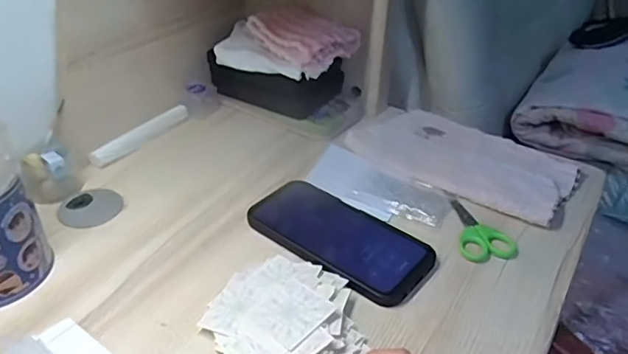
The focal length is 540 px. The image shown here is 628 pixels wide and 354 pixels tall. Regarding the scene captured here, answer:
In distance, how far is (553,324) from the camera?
41.7 cm

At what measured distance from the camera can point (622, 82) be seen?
940 millimetres

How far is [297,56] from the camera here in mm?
584

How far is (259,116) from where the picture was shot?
26.54 inches

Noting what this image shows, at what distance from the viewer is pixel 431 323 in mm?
412

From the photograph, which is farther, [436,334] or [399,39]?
[399,39]

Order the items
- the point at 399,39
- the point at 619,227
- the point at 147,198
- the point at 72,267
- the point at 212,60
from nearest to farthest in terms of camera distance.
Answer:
the point at 72,267 → the point at 147,198 → the point at 212,60 → the point at 399,39 → the point at 619,227

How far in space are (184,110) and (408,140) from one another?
0.274m

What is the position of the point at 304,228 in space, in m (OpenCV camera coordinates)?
(-0.008, 0.046, 0.483)

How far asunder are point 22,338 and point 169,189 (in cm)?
21.0

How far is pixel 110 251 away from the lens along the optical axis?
474mm

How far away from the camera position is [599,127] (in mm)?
856

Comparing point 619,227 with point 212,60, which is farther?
point 619,227

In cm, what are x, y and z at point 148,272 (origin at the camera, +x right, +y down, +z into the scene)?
(-13.9, 8.0, 45.6)

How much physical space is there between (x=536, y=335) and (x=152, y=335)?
289 millimetres

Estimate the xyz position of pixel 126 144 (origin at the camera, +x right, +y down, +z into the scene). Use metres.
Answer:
(-0.212, -0.036, 0.613)

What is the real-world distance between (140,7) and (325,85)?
0.761ft

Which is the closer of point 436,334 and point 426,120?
point 436,334

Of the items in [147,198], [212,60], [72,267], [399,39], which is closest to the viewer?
[72,267]

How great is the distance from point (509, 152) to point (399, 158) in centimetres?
13.1

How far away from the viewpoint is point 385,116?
693 mm

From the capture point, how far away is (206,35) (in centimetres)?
67.8

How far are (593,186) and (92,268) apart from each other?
1.668ft
